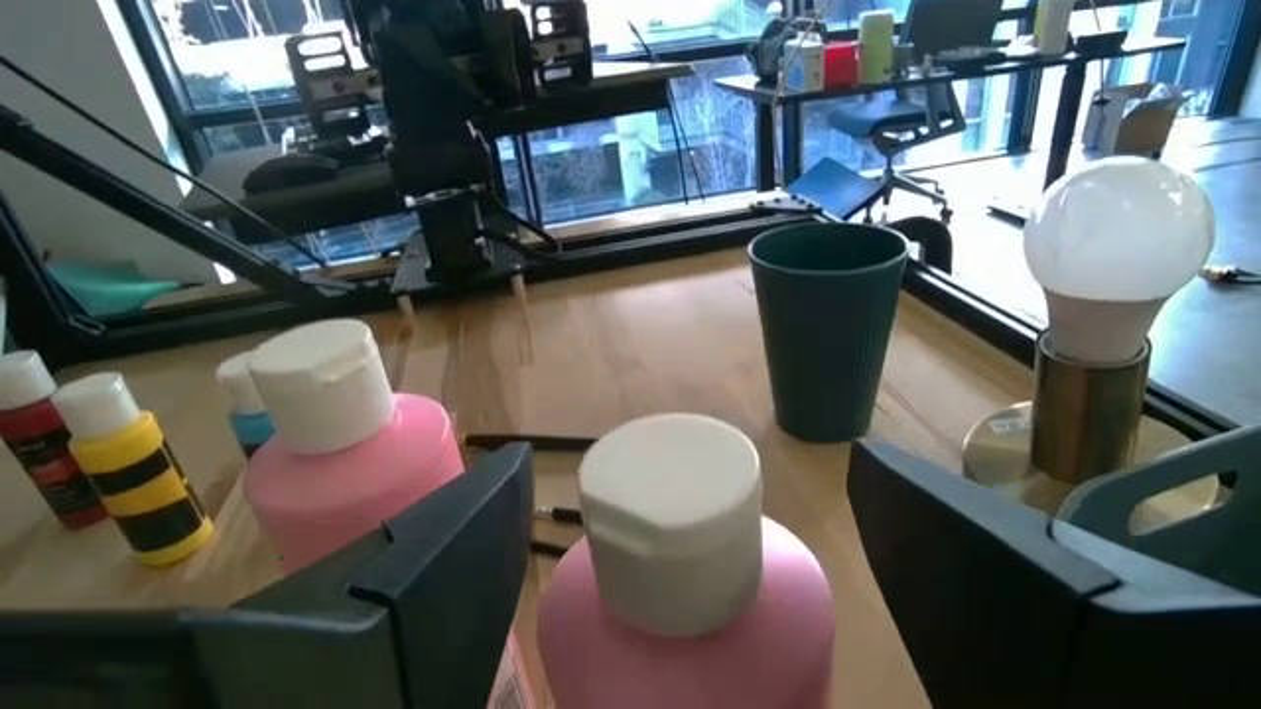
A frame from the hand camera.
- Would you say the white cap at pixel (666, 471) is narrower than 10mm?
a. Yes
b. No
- b
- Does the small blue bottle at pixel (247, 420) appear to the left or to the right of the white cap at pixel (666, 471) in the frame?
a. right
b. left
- b
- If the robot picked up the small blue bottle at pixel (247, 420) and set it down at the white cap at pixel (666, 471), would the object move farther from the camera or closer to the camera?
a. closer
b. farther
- a
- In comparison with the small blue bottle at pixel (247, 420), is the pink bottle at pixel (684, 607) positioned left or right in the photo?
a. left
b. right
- b
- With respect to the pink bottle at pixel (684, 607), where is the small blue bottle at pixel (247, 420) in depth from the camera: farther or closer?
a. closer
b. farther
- b
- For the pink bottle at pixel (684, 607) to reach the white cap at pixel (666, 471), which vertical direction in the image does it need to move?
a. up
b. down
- a
